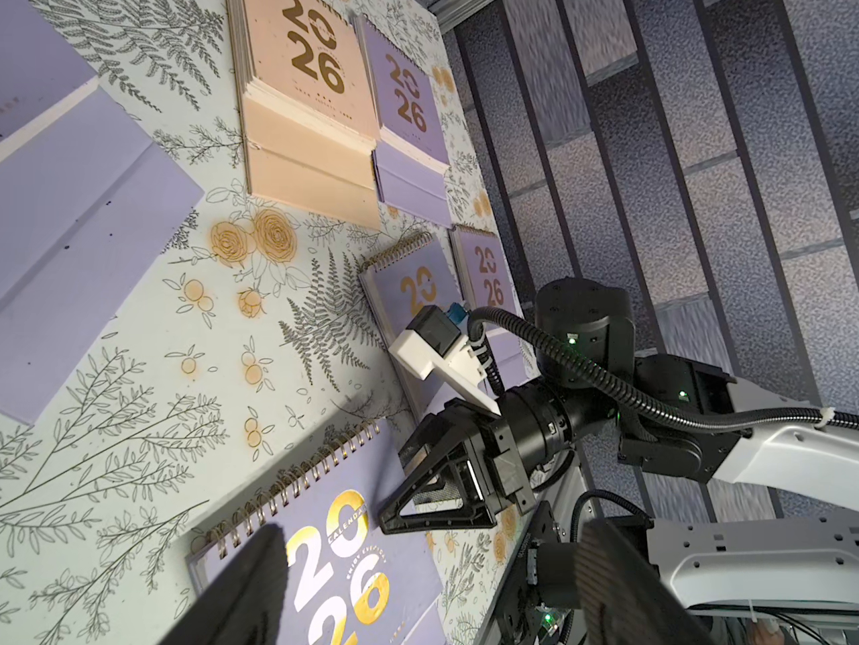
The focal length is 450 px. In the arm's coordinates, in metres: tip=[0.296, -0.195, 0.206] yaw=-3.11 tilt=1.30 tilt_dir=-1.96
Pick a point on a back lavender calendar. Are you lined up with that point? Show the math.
Back lavender calendar: pixel (361, 633)
Spot straight below the gripper: (45, 577)
Gap right in the image ≈ 0.191 m
Gap up in the image ≈ -0.022 m
Image right, in the arm's axes = (cos(yaw), sin(yaw)) = (cos(-3.11), sin(-3.11)) = (-1.000, -0.032)
Image up, in the arm's axes = (-sin(yaw), cos(yaw)) = (0.032, -1.000)
Move = gap right × image right + gap up × image up = 0.191 × (-1.000, -0.032) + (-0.022) × (0.032, -1.000) = (-0.192, 0.016) m
Target = tip + move = (0.296, -0.195) + (-0.192, 0.016) = (0.104, -0.179) m
Length of the move = √((-0.192)² + 0.016²) = 0.193 m
Lined up (within 0.02 m)? 0.193 ≥ 0.02, so no
